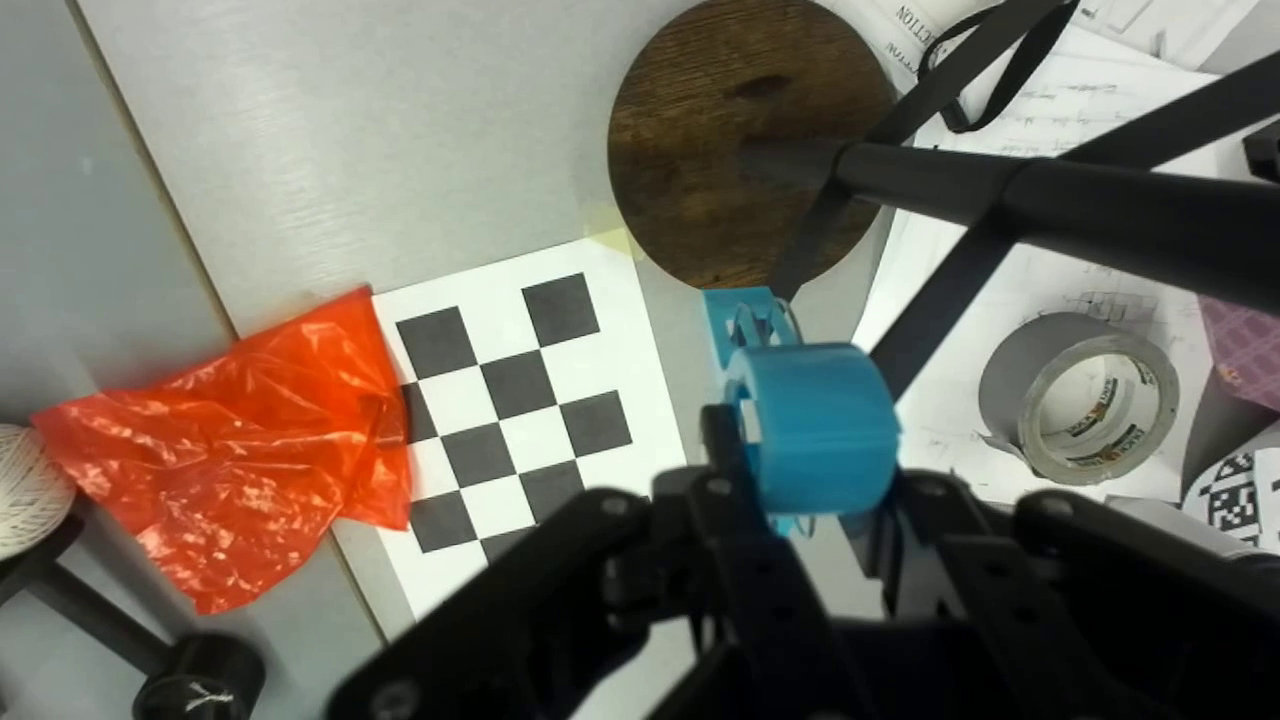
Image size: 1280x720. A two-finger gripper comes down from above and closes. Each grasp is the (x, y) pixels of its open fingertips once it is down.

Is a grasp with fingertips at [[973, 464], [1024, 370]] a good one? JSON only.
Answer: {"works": false, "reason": "finger_hits_object"}

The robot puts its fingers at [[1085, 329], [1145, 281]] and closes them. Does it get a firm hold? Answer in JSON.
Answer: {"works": false, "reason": "finger_hits_object"}

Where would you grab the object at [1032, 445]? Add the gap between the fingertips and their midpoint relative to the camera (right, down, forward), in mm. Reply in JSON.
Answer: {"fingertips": [[1028, 486], [1048, 410]], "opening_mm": 55, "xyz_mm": [262, 58, 486]}

